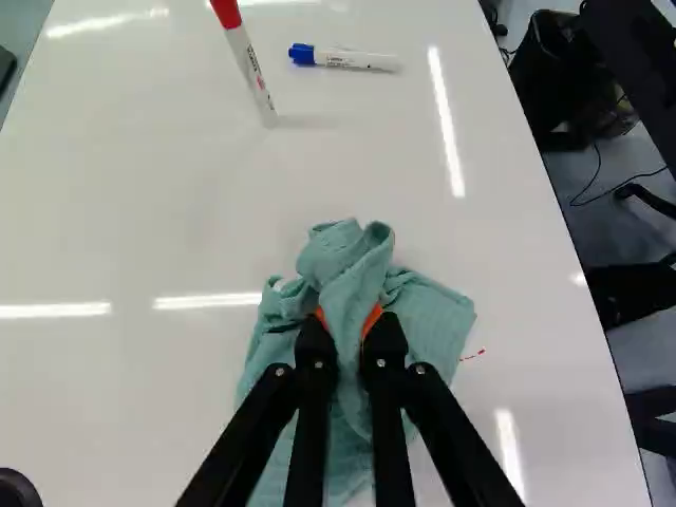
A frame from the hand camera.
**Question:** How far off is the red-capped marker at column 247, row 67 from whoever took this picture?
**Answer:** approximately 20.8 cm

**Question:** what depth is the blue-capped marker at column 346, row 58 at
**Answer:** approximately 27.9 cm

**Question:** What's the length of the vector from the surface at column 559, row 183 to the blue-capped marker at column 346, row 58?
**Answer:** approximately 129.4 cm

**Question:** Quick check: how far is the red-capped marker at column 247, row 67 from the surface at column 180, row 250?
**Answer:** approximately 17.0 cm

**Question:** depth from camera for the surface at column 75, row 442
**Answer:** approximately 18.8 cm

**Question:** Let me know the depth of the surface at column 343, row 174.
**Answer:** approximately 24.9 cm

**Question:** How far off is the surface at column 180, row 250 from whoever took this picture?
**Answer:** approximately 23.0 cm

